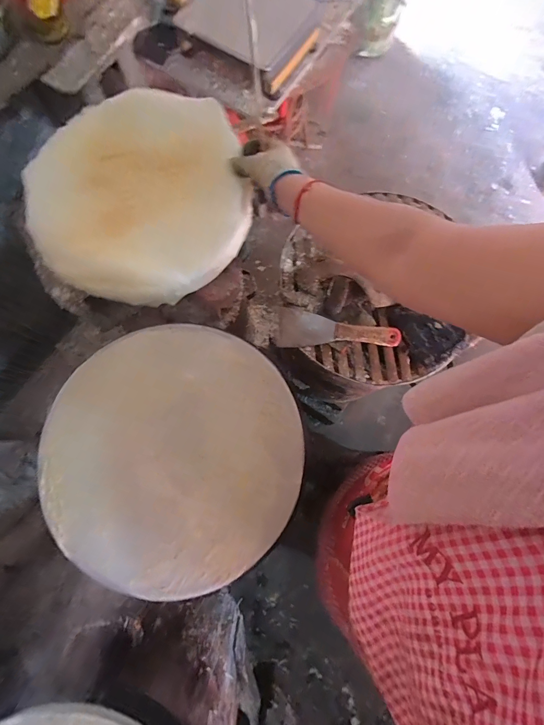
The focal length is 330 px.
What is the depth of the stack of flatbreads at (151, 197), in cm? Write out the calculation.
Edges: (23, 196), (251, 196)
Real size ≈ 39.7 cm
Size in the image = 251 − 23 = 228 px
Distance = focal length × real size ÷ size in the image = 330 × 39.7 ÷ 228 = 57.5 cm
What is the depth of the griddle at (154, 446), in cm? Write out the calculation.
Edges: (170, 325), (170, 601)
Real size ≈ 39.3 cm
Size in the image = 601 − 325 = 276 px
Distance = focal length × real size ÷ size in the image = 330 × 39.3 ÷ 276 = 47.0 cm
